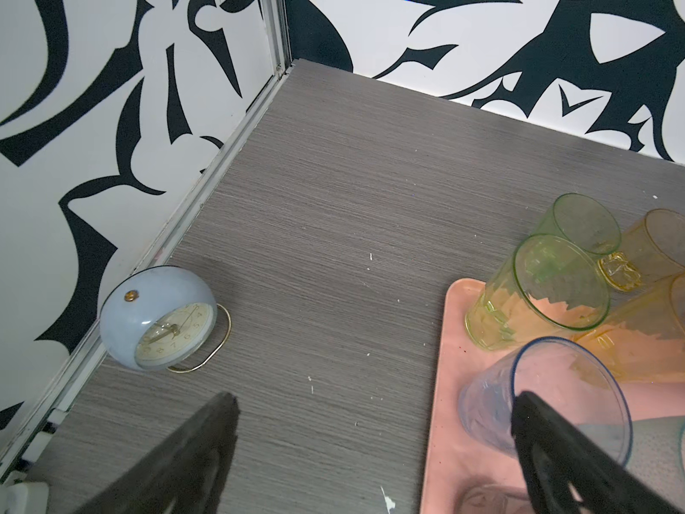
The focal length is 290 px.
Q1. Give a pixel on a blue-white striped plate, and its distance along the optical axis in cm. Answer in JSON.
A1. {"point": null, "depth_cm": null}

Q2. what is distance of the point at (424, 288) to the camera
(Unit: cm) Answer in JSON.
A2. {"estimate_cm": 37.6}

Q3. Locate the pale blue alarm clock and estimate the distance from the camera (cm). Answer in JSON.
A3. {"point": [159, 318], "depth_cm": 26.5}

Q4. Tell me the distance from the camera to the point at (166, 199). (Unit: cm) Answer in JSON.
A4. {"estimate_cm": 45.8}

